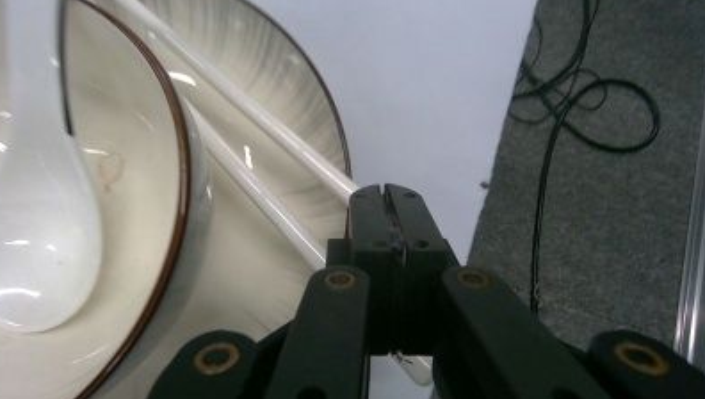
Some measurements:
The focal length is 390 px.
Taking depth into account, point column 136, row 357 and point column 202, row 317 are 5.5 centimeters apart.
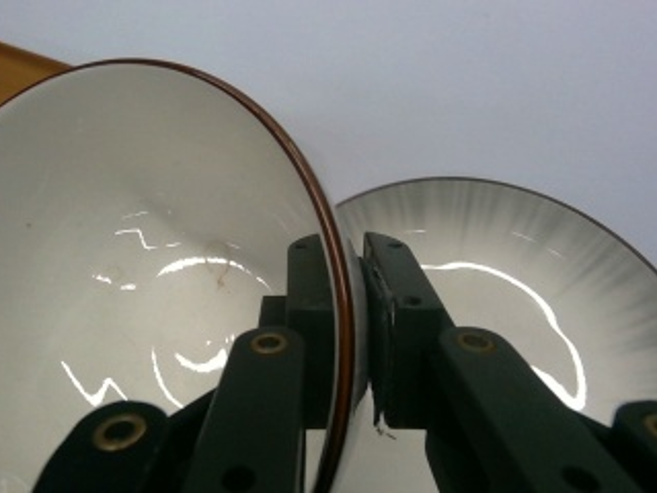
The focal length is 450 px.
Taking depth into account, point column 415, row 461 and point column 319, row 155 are 16.4 centimeters apart.
